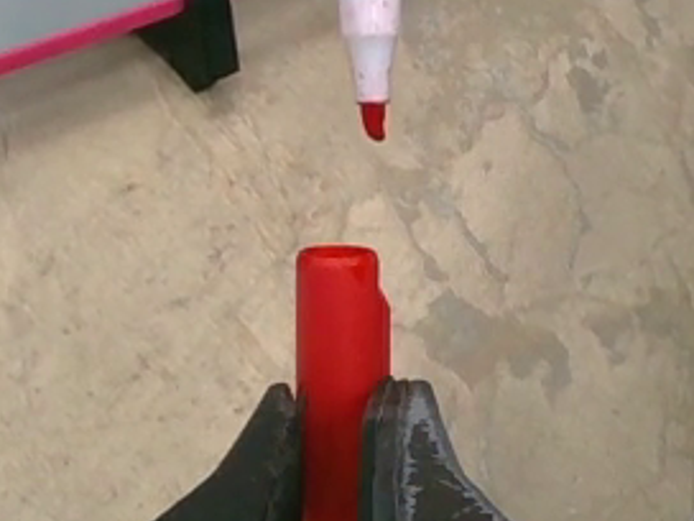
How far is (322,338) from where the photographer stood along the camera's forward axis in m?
0.141

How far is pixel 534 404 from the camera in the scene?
315 mm

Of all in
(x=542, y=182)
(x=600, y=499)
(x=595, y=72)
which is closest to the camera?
(x=600, y=499)

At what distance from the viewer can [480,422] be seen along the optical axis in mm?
307

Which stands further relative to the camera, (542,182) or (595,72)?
(595,72)

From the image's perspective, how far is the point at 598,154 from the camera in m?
0.382

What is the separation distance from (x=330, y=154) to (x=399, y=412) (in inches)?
8.52

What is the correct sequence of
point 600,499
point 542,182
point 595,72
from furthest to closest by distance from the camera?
point 595,72 → point 542,182 → point 600,499

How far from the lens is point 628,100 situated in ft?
1.324

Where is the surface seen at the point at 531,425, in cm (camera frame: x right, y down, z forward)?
(5.3, 4.7, 31.2)

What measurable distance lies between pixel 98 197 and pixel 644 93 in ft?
0.702

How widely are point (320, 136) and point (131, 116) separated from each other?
0.192 feet

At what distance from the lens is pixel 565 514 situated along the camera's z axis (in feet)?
0.984

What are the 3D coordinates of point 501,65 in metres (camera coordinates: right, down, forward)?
(0.056, -0.070, 0.391)

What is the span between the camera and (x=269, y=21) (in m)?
0.365

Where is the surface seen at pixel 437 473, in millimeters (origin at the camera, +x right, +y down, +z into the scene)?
(9, 21, 111)

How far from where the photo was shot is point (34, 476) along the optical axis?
26.0cm

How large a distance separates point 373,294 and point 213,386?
151 millimetres

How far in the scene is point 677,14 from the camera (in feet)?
1.460

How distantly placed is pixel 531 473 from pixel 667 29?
0.217 meters

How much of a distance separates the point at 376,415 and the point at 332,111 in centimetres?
23.0

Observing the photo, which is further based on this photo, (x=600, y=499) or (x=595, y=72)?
(x=595, y=72)
